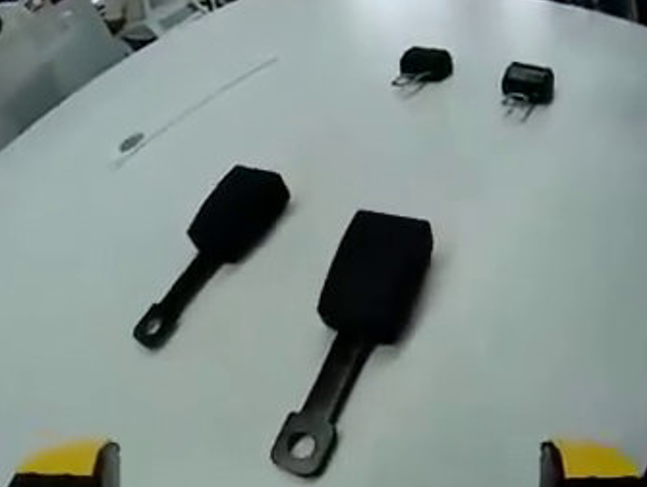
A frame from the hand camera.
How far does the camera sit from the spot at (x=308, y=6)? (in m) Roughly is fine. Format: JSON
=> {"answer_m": 0.77}
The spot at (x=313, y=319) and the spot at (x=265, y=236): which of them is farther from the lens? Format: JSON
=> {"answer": "spot at (x=265, y=236)"}
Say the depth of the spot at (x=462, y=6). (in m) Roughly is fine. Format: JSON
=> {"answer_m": 0.60}
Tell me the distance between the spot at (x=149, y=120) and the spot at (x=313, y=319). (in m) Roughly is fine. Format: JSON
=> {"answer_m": 0.43}
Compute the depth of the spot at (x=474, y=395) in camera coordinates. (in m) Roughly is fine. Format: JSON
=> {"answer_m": 0.19}
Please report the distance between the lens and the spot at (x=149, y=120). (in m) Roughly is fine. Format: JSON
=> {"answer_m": 0.53}
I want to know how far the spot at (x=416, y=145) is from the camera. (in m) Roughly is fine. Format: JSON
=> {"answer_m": 0.34}
